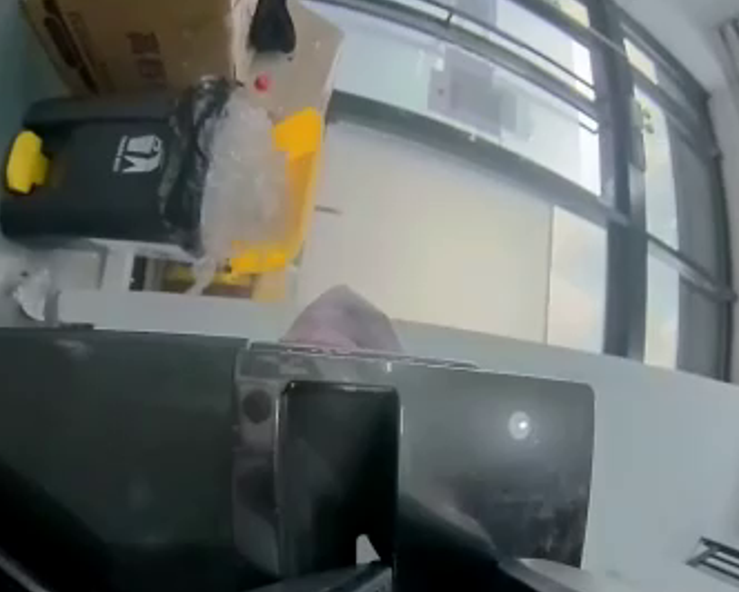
Operator: Depth estimate for the point at x=375, y=83, please. Use metres.
Robot: 1.65 m
Operator: Depth estimate for the point at x=368, y=101, please. Use metres.
Robot: 1.57 m
Operator: Depth estimate for the point at x=617, y=323, please. Use metres.
Robot: 1.75 m
Operator: Depth estimate for the point at x=684, y=586, please. Use metres.
Robot: 0.82 m
Operator: Depth estimate for the point at x=459, y=326, please. Use metres.
Robot: 1.52 m
Operator: Depth estimate for the point at x=684, y=359, please. Use metres.
Robot: 2.03 m
Operator: Need depth of the point at x=546, y=101 from the camera. Use metres.
Robot: 1.94 m
